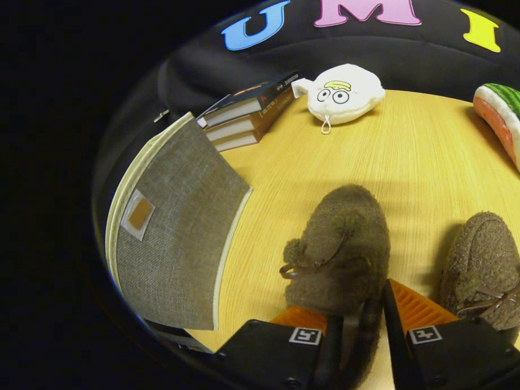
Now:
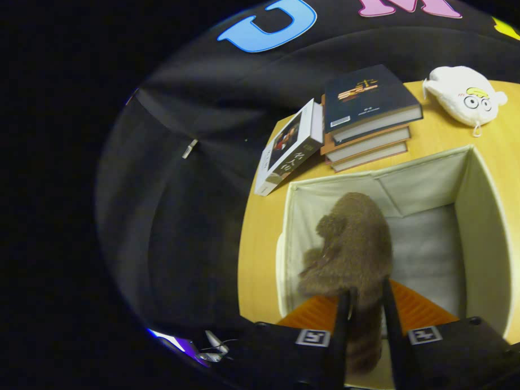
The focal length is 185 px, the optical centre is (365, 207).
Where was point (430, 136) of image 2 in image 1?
[285, 132]
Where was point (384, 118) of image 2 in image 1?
[236, 109]
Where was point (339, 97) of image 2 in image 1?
[237, 93]
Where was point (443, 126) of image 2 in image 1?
[305, 124]
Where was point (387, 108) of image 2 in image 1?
[237, 101]
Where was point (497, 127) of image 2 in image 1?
[364, 127]
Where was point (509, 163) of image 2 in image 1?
[342, 160]
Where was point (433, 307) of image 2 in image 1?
on the gripper
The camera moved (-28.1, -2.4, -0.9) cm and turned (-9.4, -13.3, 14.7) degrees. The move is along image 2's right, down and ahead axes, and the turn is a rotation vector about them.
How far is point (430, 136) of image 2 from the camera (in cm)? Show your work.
Same point in image 1: (285, 132)
Lens distortion: too large to triangulate
Estimated depth ≈ 35.1 cm
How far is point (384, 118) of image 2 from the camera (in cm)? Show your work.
Same point in image 1: (236, 109)
Lens distortion: too large to triangulate
Estimated depth ≈ 26.9 cm
